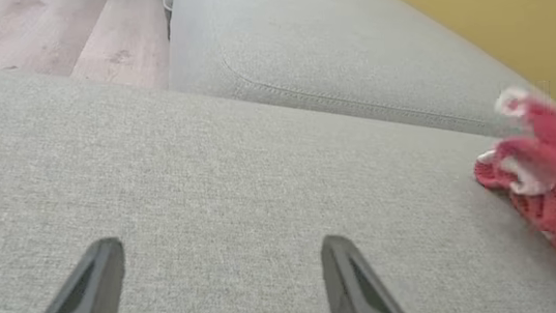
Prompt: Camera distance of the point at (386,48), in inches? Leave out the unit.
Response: 30.3

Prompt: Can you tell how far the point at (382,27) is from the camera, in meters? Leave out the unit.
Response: 0.865

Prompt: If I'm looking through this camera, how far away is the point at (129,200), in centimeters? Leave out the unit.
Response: 24.2

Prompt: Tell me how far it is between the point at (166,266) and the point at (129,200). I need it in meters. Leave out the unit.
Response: 0.049

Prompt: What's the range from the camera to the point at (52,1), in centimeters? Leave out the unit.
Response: 190.5

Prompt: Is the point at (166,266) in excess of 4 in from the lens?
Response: Yes.

